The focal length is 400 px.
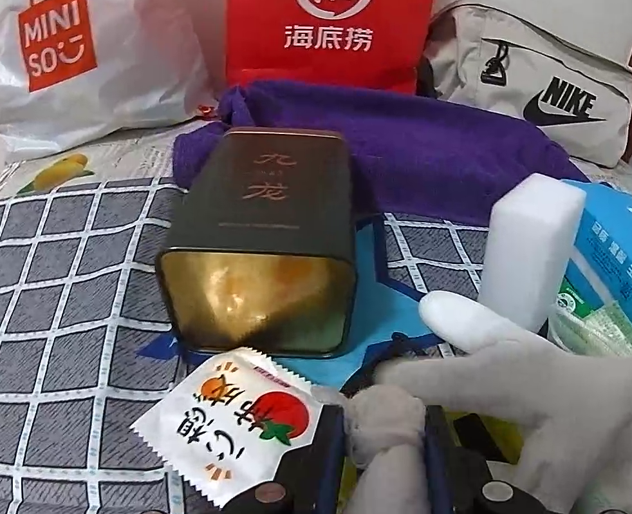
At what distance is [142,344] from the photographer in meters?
0.177

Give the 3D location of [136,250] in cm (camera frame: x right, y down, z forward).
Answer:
(-10.8, -0.7, 22.0)

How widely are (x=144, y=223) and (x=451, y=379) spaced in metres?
0.206

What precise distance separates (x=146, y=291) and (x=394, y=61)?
0.374 meters

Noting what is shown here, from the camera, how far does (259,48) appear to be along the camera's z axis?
1.322ft

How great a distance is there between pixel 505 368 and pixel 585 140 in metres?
0.493

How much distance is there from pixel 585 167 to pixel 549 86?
12.2cm

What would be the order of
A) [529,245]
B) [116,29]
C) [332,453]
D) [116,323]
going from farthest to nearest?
[116,29]
[116,323]
[529,245]
[332,453]

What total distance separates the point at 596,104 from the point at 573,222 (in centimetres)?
42.7

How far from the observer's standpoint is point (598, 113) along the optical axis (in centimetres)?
42.1

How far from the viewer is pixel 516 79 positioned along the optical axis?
0.411 meters

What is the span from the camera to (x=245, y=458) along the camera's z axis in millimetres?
125

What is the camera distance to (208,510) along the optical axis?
11.6 cm

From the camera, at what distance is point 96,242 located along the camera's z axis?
22.9cm

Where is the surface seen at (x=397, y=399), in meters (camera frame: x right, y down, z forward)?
(0.023, 0.040, 0.105)

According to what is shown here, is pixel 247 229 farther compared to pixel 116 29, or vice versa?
pixel 116 29

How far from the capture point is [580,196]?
5.96 inches

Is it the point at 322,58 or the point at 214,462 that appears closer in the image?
the point at 214,462

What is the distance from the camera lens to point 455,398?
109 mm

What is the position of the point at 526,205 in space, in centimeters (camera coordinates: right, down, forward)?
(8.5, -2.4, 14.5)

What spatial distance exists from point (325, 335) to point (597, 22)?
75.2cm

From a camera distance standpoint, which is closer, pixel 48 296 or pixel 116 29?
pixel 48 296

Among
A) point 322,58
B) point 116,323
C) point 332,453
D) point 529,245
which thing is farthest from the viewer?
point 322,58
